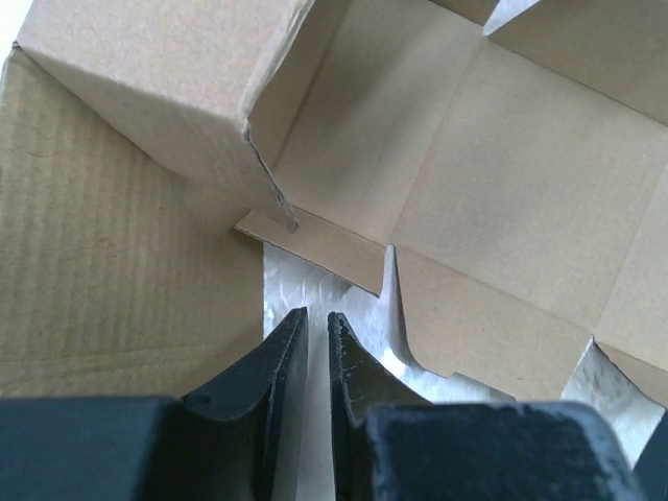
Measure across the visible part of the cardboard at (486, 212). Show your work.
Real size ~ 14.3 cm
Endpoints: (434, 370), (536, 63)
Size in the image = sqrt((536 - 434)**2 + (370 - 63)**2) = 324 px
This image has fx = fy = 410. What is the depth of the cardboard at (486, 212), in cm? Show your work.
Depth = focal length * real size / size in the image = 410 * 14.3 / 324 = 18.1 cm
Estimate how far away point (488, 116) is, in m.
0.183
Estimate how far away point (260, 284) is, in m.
0.172
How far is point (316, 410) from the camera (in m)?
0.165
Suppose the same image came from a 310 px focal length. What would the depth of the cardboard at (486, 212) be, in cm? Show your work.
Depth = focal length * real size / size in the image = 310 * 14.3 / 324 = 13.7 cm
